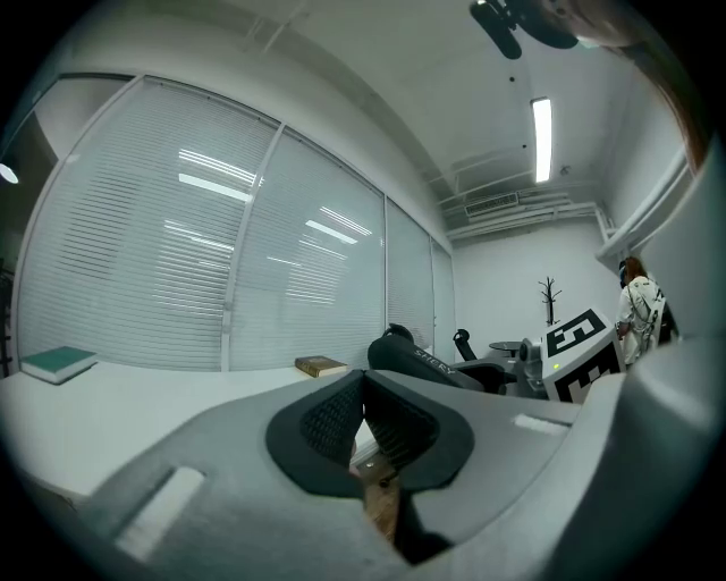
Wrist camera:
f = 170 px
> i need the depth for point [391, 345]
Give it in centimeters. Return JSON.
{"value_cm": 19.9}
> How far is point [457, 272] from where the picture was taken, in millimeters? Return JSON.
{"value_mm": 3382}
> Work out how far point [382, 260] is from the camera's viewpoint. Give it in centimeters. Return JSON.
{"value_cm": 150.7}
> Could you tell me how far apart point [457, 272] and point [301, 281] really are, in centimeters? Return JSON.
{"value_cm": 342.2}
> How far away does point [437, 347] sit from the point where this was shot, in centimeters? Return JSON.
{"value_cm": 230.9}
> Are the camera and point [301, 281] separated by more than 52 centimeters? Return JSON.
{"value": true}
